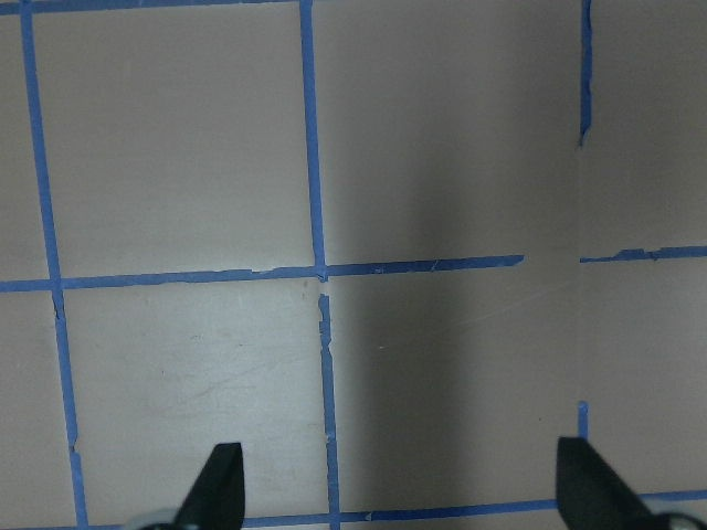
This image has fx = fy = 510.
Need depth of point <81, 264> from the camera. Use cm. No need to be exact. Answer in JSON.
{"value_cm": 46}
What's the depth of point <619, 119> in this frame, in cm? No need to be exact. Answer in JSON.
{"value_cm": 46}
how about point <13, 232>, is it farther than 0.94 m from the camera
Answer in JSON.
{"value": false}
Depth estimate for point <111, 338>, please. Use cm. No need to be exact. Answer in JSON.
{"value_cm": 47}
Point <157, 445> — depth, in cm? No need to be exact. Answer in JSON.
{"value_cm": 48}
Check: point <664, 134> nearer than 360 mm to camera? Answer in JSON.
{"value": false}
